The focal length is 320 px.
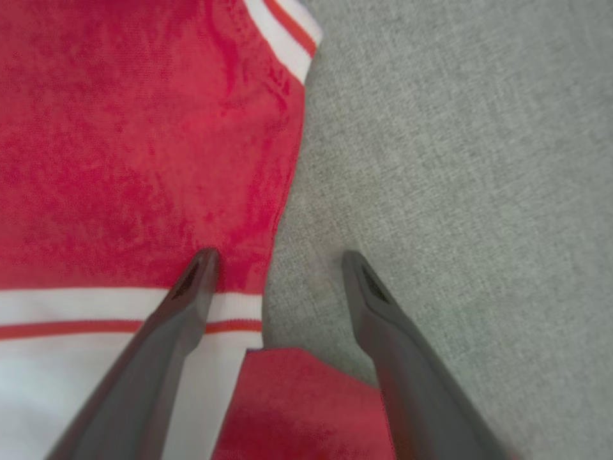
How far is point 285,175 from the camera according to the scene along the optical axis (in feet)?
0.32

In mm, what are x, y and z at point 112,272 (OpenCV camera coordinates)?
(-59, 13, 88)

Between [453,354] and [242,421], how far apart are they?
0.07 meters

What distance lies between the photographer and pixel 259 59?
0.287 ft

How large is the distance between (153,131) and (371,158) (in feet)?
0.22

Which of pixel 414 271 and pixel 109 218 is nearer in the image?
pixel 109 218

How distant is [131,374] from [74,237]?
0.163 ft

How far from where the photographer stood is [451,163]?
0.11 metres

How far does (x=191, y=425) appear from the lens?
9.7 centimetres

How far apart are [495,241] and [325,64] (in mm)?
80

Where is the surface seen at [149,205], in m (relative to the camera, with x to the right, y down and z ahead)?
(-0.046, -0.007, 0.088)

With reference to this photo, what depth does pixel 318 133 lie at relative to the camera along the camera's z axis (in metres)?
0.10

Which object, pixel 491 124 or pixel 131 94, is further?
pixel 491 124

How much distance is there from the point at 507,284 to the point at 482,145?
0.158 feet

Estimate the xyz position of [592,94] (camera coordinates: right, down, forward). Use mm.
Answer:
(96, -46, 113)

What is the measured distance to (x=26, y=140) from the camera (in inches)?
3.09

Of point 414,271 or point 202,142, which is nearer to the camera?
point 202,142

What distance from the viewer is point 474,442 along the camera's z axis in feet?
0.18

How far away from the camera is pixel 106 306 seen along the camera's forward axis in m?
0.09

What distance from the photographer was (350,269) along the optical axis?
3.86 inches

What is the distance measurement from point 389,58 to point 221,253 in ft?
0.26
